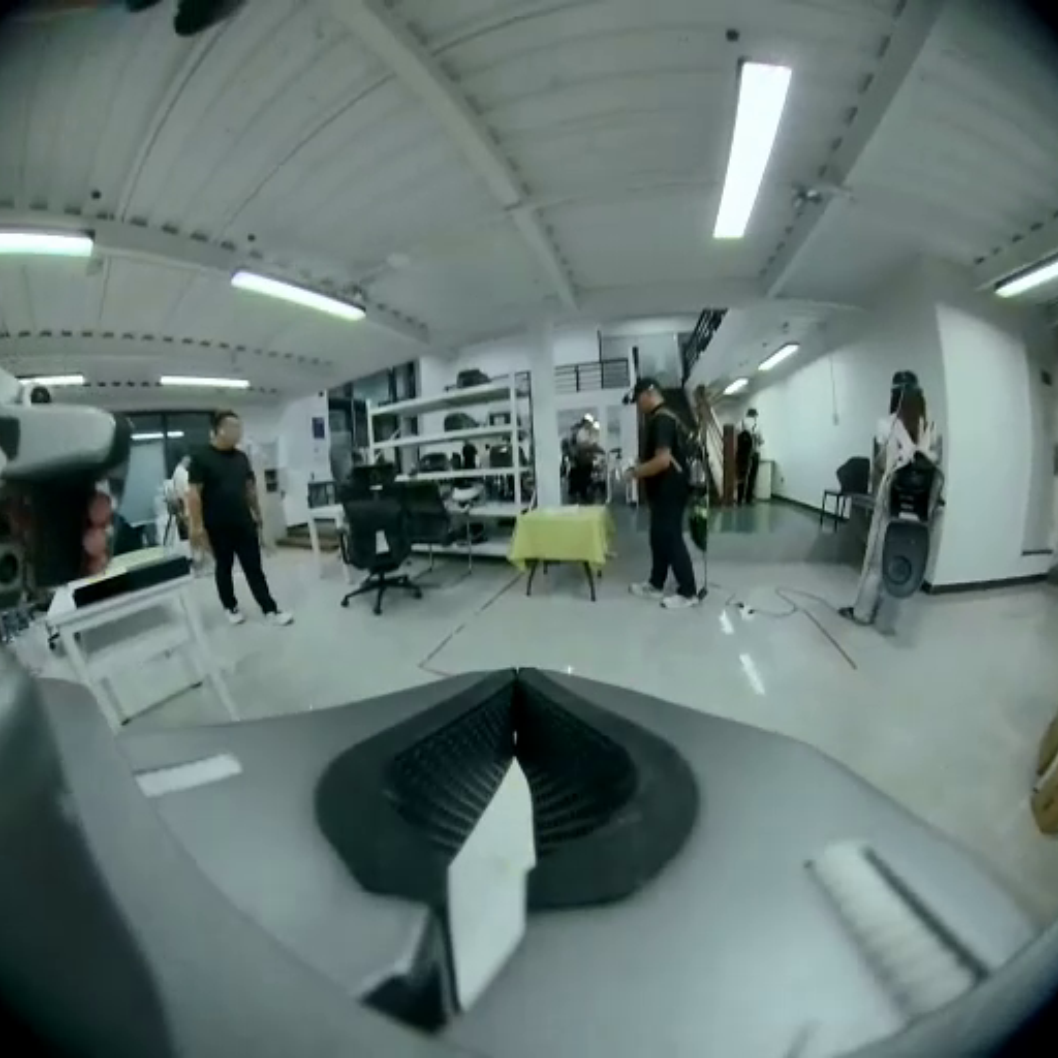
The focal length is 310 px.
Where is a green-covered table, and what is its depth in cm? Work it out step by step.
Location: (561, 536)
Endpoints: (512, 544), (606, 553)
Span in the image = sqrt((606 - 512)^2 + (553 - 544)^2) = 94 px
Real span ≈ 75.5 cm
Distance from the camera = focal length * real span / span in the image = 310 * 75.5 / 94 = 249.0 cm
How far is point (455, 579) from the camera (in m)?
3.122
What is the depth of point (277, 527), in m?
5.410
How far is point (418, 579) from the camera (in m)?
3.193
